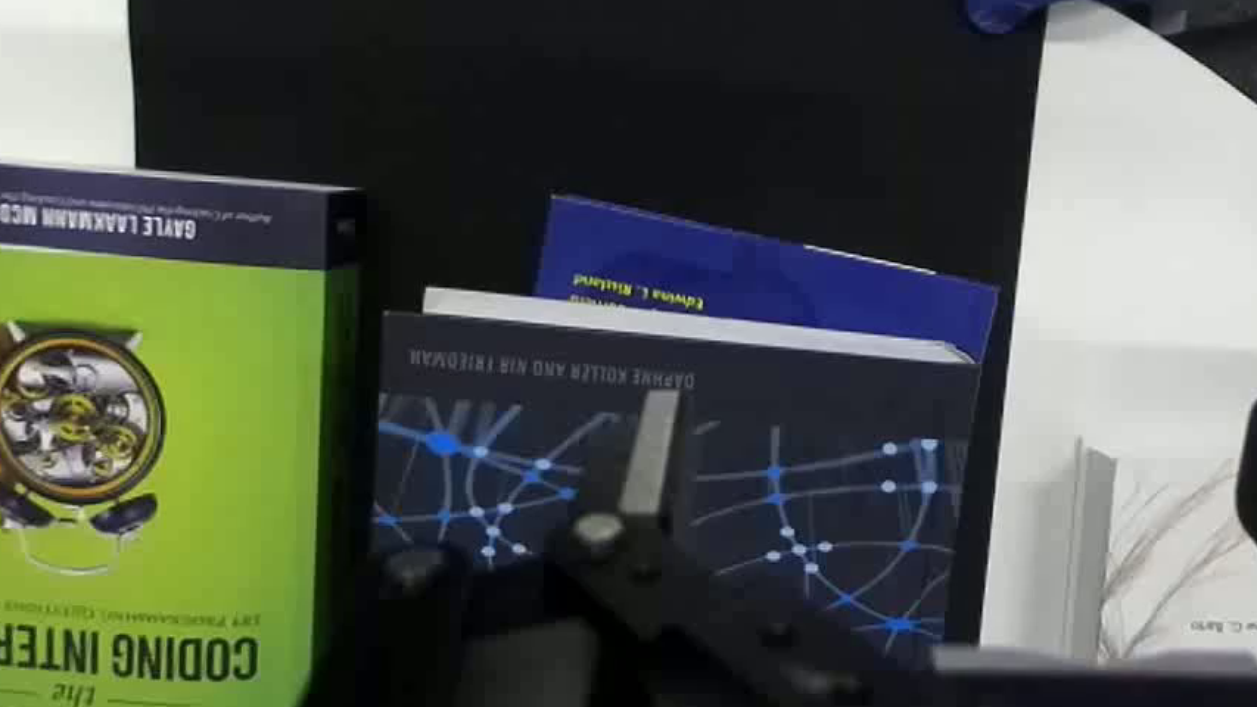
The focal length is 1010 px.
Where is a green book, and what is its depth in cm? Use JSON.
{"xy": [95, 317], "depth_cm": 37.8}
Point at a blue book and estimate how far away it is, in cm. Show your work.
Pixel: (638, 258)
Endpoints: (544, 245), (994, 314)
Size in the image = √((994 − 544)² + (314 − 245)²) = 455 px
True size ≈ 18.5 cm
Depth = focal length × true size ÷ size in the image = 1010 × 18.5 ÷ 455 = 41.1 cm
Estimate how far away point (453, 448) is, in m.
0.354
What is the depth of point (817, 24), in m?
0.427
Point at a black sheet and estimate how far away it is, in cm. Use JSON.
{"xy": [467, 52], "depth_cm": 41.9}
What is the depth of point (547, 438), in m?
0.357
